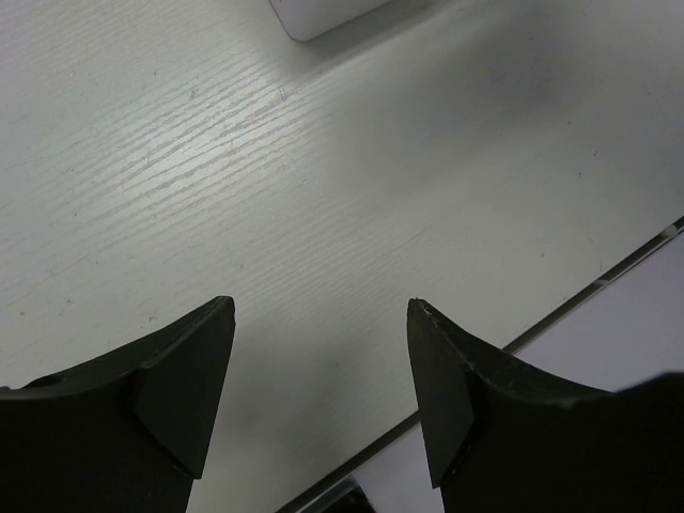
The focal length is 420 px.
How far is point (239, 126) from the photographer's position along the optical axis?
0.756 ft

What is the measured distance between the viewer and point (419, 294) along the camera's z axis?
0.26m

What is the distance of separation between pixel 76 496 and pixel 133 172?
0.19 metres

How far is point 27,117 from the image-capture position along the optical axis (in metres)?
0.21

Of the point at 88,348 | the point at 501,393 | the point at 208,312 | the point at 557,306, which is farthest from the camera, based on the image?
the point at 557,306

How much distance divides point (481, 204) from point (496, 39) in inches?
4.10

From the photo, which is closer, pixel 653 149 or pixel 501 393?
pixel 501 393

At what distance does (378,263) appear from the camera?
250 millimetres

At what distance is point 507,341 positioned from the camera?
270 millimetres

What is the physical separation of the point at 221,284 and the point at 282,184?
0.07 meters

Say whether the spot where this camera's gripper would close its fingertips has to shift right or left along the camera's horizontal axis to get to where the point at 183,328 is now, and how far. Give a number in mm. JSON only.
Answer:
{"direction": "left", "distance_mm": 34}

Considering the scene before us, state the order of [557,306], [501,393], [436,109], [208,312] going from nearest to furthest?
[501,393] < [208,312] < [436,109] < [557,306]

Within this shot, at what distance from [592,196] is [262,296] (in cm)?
22.7

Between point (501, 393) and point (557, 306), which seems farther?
point (557, 306)

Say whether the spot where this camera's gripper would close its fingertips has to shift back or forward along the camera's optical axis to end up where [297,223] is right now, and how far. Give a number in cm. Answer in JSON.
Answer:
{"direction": "forward", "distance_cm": 9.0}

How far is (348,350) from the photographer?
0.25 metres

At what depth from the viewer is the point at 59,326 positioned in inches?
8.51

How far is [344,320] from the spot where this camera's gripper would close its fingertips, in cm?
10.0

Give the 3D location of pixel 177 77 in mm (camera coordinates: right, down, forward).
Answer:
(-83, -98, 223)

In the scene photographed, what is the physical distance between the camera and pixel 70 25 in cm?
21.2

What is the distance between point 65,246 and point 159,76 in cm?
10.2

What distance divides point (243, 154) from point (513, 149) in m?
0.17

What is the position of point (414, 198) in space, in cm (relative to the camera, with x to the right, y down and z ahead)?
(4.8, -3.8, 25.3)

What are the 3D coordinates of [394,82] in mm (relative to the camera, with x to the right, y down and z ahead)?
(36, -105, 248)

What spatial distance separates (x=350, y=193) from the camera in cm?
24.5

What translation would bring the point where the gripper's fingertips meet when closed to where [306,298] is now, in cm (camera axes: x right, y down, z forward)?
(-1.1, 0.5, 9.2)

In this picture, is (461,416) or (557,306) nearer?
(461,416)
